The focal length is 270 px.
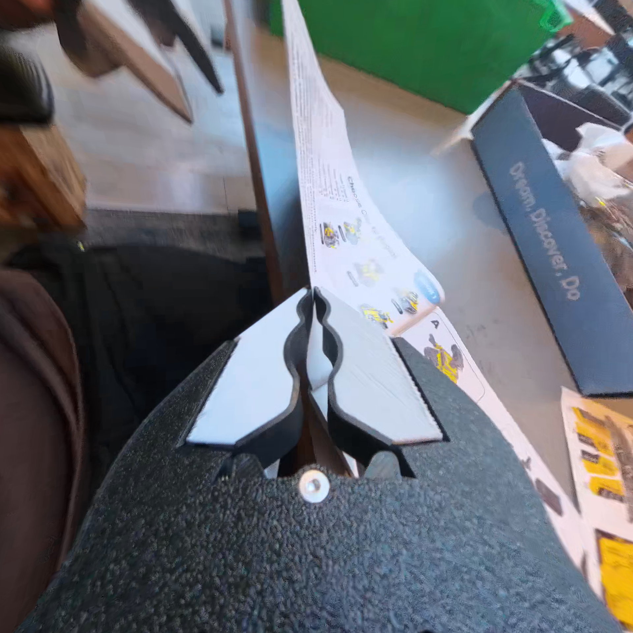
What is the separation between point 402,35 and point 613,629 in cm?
39.1

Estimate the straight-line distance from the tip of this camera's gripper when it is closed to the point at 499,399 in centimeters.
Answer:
16.5

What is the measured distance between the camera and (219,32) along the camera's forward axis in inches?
48.24

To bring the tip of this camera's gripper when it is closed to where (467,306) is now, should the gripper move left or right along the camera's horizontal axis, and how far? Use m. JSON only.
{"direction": "right", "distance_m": 0.128}

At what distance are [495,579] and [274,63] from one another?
34.9 cm

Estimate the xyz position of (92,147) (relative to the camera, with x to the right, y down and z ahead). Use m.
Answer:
(-0.742, -0.558, 0.879)

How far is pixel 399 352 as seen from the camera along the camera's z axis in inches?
3.59

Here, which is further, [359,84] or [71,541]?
[359,84]

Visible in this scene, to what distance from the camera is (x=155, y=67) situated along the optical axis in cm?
15.7

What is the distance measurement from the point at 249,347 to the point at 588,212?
323 millimetres

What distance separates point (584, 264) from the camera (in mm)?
228

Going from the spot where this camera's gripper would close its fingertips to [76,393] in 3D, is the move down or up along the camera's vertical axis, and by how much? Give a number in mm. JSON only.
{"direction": "down", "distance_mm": 68}

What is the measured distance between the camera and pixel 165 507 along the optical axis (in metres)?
0.052

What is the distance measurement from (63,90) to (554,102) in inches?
54.72

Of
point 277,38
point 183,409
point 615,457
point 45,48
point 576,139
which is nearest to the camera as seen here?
point 183,409

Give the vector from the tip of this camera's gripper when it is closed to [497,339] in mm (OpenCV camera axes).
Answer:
(154, 33, 72)

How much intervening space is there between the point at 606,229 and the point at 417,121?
0.694 feet

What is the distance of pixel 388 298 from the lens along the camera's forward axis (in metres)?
0.187

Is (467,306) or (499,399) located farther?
(467,306)

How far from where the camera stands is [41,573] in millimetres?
136

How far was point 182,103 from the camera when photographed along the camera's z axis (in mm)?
173

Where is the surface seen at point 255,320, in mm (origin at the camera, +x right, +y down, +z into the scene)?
(-66, 5, 286)

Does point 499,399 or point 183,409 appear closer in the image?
point 183,409

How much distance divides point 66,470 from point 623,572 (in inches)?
14.80

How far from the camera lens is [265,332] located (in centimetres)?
10.0

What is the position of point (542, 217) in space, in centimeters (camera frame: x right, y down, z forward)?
(21.7, -9.6, 25.5)

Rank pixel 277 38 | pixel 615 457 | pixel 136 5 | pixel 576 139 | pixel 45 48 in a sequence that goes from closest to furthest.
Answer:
1. pixel 136 5
2. pixel 615 457
3. pixel 277 38
4. pixel 576 139
5. pixel 45 48
